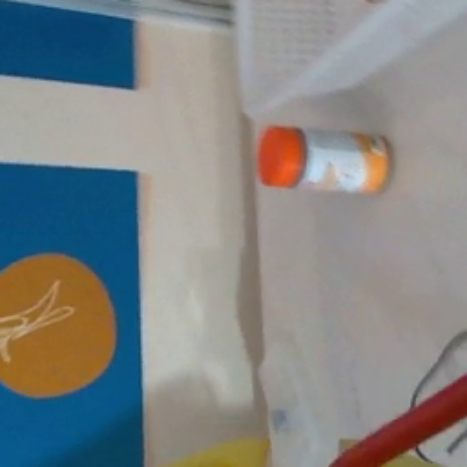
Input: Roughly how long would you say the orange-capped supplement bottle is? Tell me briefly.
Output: The length of the orange-capped supplement bottle is about 11.3 cm.
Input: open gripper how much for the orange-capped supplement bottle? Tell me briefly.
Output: The orange-capped supplement bottle has a width of 4.7 cm.
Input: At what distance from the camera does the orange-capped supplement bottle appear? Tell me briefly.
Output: In this image, the depth of the orange-capped supplement bottle is roughly 58.1 cm.
